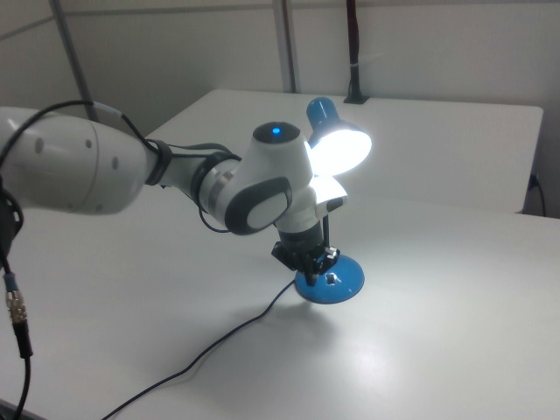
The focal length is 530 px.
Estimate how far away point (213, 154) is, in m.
0.812
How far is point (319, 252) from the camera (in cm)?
93.0
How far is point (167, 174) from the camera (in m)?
0.784
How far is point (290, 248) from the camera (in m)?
0.905
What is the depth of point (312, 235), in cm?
89.0
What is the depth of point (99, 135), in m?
0.586
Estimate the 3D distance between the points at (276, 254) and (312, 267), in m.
0.070
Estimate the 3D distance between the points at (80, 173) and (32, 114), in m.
0.076
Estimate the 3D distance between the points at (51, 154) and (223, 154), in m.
0.310
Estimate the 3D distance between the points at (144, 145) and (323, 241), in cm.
36.5
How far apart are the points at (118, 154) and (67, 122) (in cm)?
6.2
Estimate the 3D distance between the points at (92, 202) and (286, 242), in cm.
38.7
